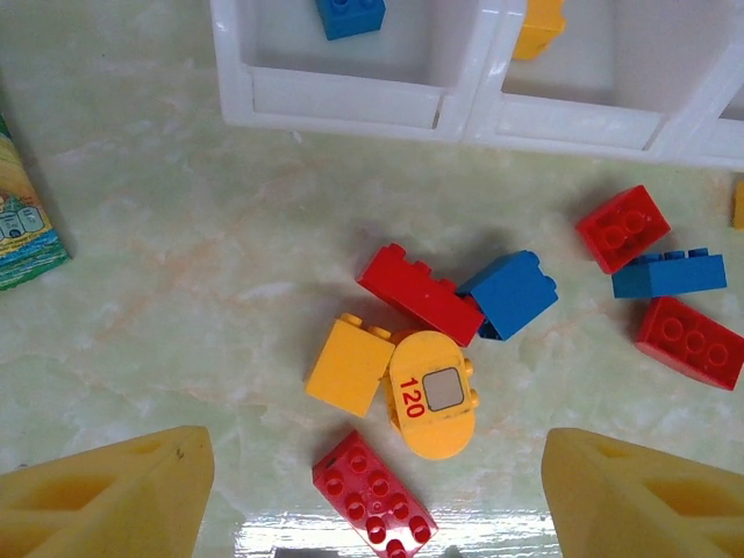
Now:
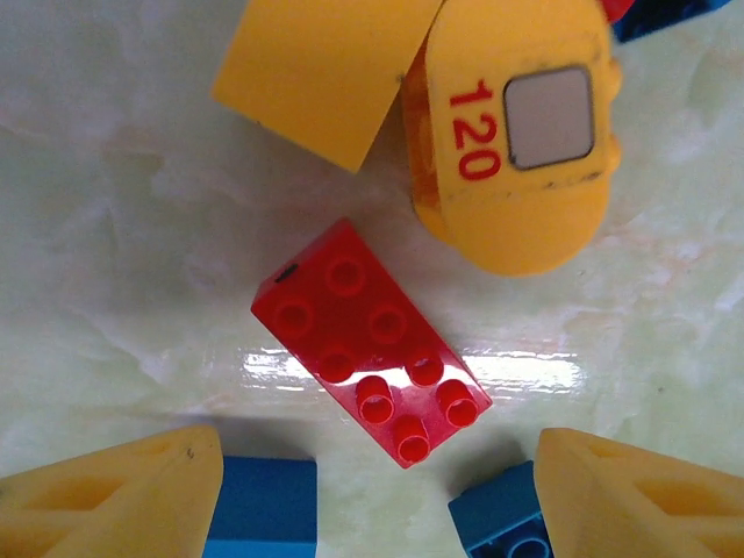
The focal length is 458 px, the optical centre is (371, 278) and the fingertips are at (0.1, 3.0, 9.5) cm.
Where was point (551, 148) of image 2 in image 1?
[445, 401]
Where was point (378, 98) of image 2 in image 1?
[371, 387]
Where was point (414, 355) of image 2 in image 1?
[395, 503]
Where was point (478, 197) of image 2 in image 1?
[416, 424]
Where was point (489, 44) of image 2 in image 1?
[414, 363]
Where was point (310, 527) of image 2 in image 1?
out of view
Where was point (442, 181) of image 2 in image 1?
[400, 419]
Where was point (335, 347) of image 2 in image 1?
[355, 501]
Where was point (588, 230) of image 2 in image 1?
[468, 435]
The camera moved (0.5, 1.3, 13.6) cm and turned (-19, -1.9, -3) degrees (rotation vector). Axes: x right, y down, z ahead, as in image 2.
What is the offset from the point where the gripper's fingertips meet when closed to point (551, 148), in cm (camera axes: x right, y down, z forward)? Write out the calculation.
Same point in image 1: (445, 401)
Lens distortion: small
Corrected for the turn = (445, 401) rotated by (19, 1.9, 3) degrees = (456, 251)
Shift in y = 251 − 148 = 103 px
Pixels from centre = 251 − 278 = -27 px
Depth = (focal length × move down − pixels from centre × move ahead) ÷ shift = (458 × 1.3 − (-27) × 13.6) ÷ 103 = (595.4 − (-367.2)) ÷ 103 = 962.6 ÷ 103 = 9.3 cm
Right of the camera = (x − centre x) × depth ÷ focal length = (551 − 371) × 9.3 ÷ 458 = 3.7 cm
Down from the camera = (y − centre y) × depth ÷ focal length = (148 − 278) × 9.3 ÷ 458 = -2.6 cm
Offset = (right, down, depth) − fingertips = (3.7, -2.6, 9.3) − (0.1, 3.0, 9.5) = (3.6, -5.6, -0.2) cm
Is that point where the fingertips would close? no
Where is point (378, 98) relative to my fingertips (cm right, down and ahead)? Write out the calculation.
Same point in image 1: (371, 387)
Lens distortion: small
Corrected for the turn = (371, 387) rotated by (19, 1.9, 3) degrees = (385, 233)
Shift in y = 233 − 98 = 135 px
Pixels from centre = 233 − 278 = -45 px
Depth = (focal length × move down − pixels from centre × move ahead) ÷ shift = (458 × 1.3 − (-45) × 13.6) ÷ 135 = (595.4 − (-612)) ÷ 135 = 1207.4 ÷ 135 = 8.9 cm
Right of the camera = (x − centre x) × depth ÷ focal length = (378 − 371) × 8.9 ÷ 458 = 0.1 cm
Down from the camera = (y − centre y) × depth ÷ focal length = (98 − 278) × 8.9 ÷ 458 = -3.5 cm
Offset = (right, down, depth) − fingertips = (0.1, -3.5, 8.9) − (0.1, 3.0, 9.5) = (0.0, -6.5, -0.6) cm
Is that point where the fingertips would close? no
